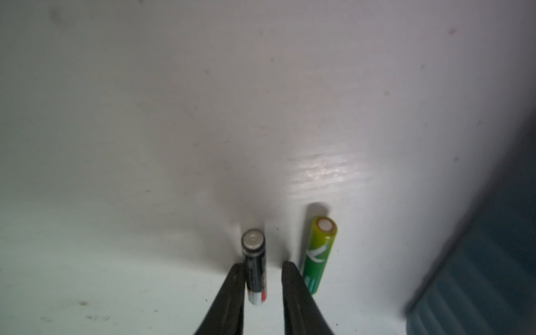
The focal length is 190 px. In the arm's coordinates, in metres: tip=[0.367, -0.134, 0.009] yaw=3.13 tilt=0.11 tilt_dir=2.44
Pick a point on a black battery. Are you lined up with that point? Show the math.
Black battery: at (254, 267)
Where the gripper would land: (266, 271)
Offset right in the image ≈ -0.005 m
Offset up in the image ≈ 0.017 m
Image right, in the arm's axes = (cos(yaw), sin(yaw)) = (cos(3.13), sin(3.13)) = (-1.000, 0.012)
Image up, in the arm's axes = (-sin(yaw), cos(yaw)) = (-0.012, -1.000)
Move = offset right × image right + offset up × image up = -0.005 × (-1.000, 0.012) + 0.017 × (-0.012, -1.000) = (0.005, -0.017) m
Target = tip + move = (0.367, -0.134) + (0.005, -0.017) = (0.372, -0.151) m
Length of the move = √(0.005² + (-0.017)²) = 0.018 m
Lined up (within 0.02 m)? 0.018 < 0.02, so yes
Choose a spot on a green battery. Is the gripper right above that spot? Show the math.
Green battery: at (318, 254)
Where the gripper would land: (266, 271)
Offset right in the image ≈ 0.021 m
Offset up in the image ≈ 0.022 m
Image right, in the arm's axes = (cos(yaw), sin(yaw)) = (cos(3.13), sin(3.13)) = (-1.000, 0.012)
Image up, in the arm's axes = (-sin(yaw), cos(yaw)) = (-0.012, -1.000)
Move = offset right × image right + offset up × image up = 0.021 × (-1.000, 0.012) + 0.022 × (-0.012, -1.000) = (-0.021, -0.022) m
Target = tip + move = (0.367, -0.134) + (-0.021, -0.022) = (0.346, -0.156) m
Length of the move = √((-0.021)² + (-0.022)²) = 0.030 m
Lined up (within 0.02 m)? 0.030 ≥ 0.02, so no
